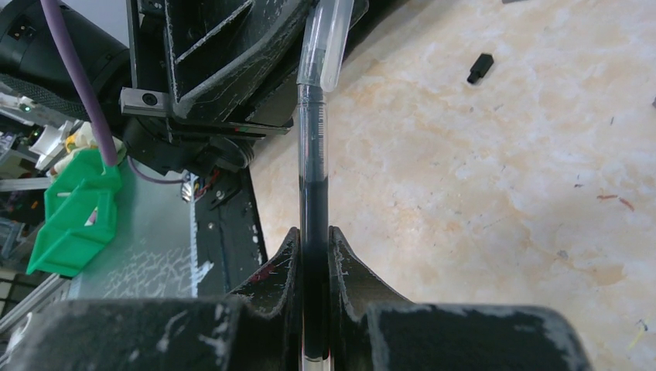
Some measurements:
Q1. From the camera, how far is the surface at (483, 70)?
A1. 35.0cm

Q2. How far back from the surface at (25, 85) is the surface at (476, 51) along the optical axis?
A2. 17.8cm

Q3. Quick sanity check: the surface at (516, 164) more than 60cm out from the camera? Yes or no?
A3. no

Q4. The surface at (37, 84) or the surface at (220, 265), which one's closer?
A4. the surface at (37, 84)

